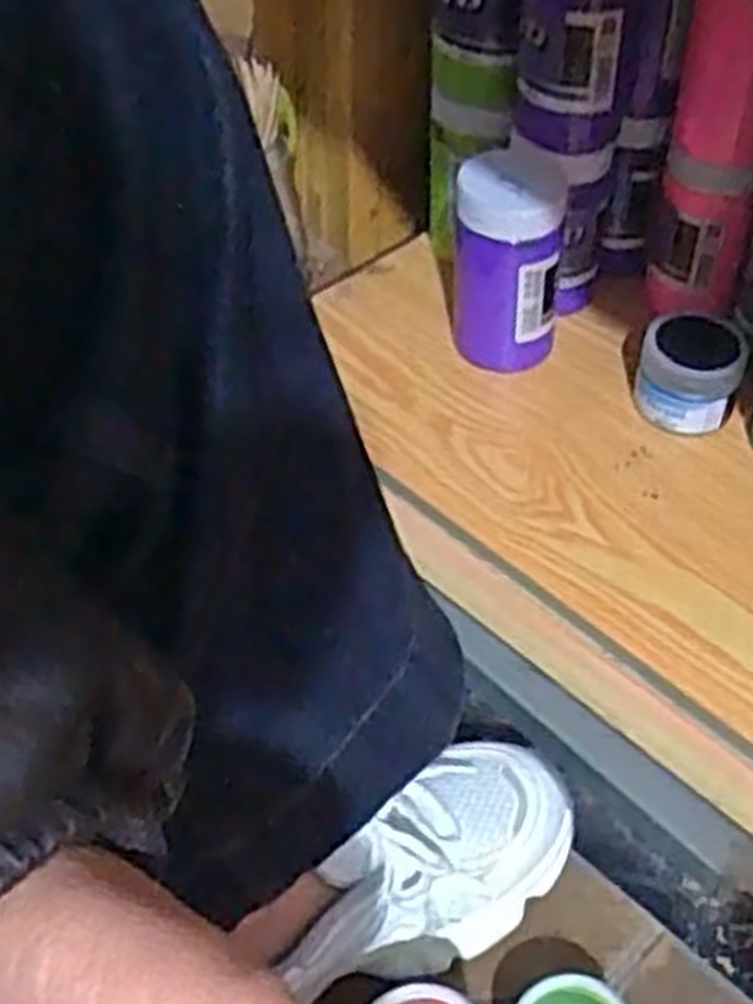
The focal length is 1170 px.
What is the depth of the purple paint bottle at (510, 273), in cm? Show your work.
Edge pixels: (513, 146), (505, 373)
Actual size ≈ 13.4 cm
Size in the image = √((513 − 505)² + (373 − 146)²) = 227 px
Distance = focal length × actual size / size in the image = 1170 × 13.4 / 227 = 69.1 cm
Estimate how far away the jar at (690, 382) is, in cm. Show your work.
Edge pixels: (688, 312), (688, 436)
Actual size ≈ 7.4 cm
Size in the image = 436 − 312 = 124 px
Distance = focal length × actual size / size in the image = 1170 × 7.4 / 124 = 69.8 cm
